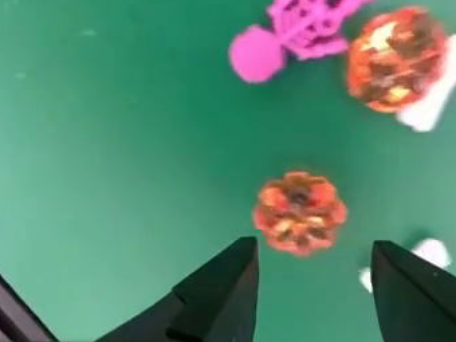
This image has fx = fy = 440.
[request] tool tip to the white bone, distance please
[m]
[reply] approximately 0.052 metres
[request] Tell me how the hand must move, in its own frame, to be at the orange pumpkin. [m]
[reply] left by 0.005 metres; up by 0.012 metres; back by 0.000 metres
